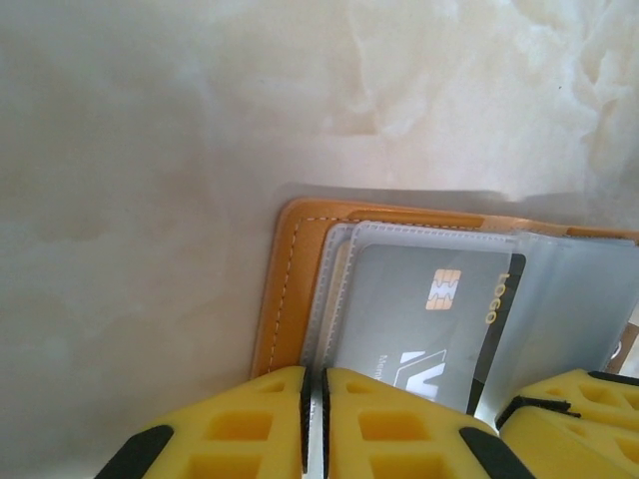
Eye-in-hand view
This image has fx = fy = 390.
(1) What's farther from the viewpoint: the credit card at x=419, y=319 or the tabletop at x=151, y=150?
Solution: the credit card
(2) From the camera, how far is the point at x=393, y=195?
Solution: 9.4cm
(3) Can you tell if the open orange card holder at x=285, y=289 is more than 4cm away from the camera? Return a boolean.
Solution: true
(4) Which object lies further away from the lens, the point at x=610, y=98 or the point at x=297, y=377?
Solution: the point at x=610, y=98
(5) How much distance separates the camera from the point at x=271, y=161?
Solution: 7.5cm
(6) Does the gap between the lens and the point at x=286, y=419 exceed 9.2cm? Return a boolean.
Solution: false
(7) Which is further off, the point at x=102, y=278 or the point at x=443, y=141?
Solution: the point at x=443, y=141
